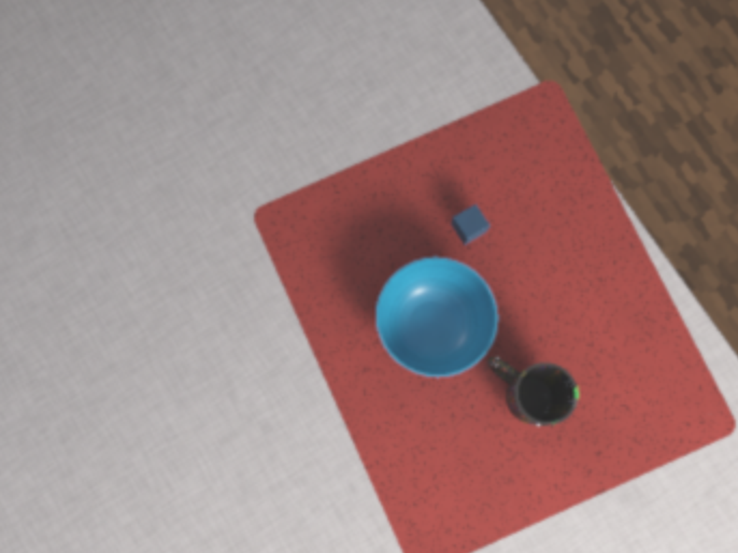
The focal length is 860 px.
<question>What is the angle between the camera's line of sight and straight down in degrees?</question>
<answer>Approx. 12°</answer>
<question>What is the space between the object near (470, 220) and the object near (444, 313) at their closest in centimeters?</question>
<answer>Approx. 4.2 centimetres</answer>
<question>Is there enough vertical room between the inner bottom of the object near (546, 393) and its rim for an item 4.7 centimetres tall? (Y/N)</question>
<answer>Y</answer>
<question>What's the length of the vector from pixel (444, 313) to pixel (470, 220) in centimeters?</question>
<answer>Approx. 11.7 centimetres</answer>
